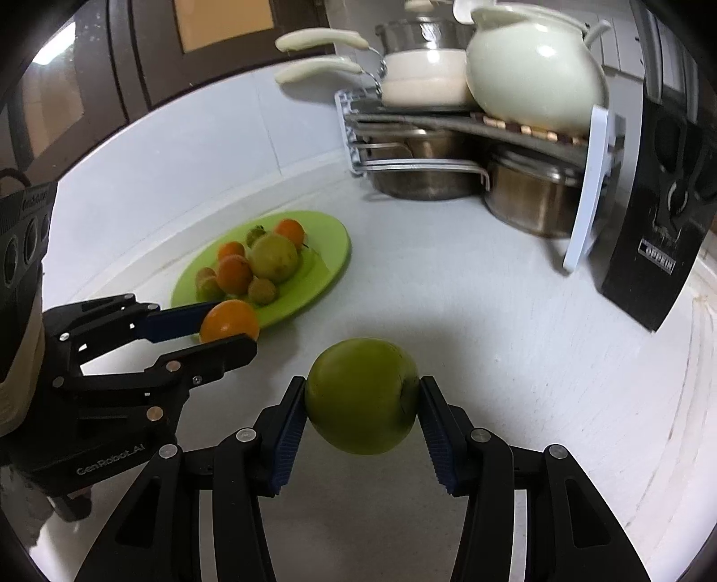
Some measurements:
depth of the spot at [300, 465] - 15cm
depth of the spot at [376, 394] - 9cm
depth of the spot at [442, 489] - 13cm
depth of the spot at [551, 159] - 21cm
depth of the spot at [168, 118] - 26cm
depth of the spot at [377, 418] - 9cm
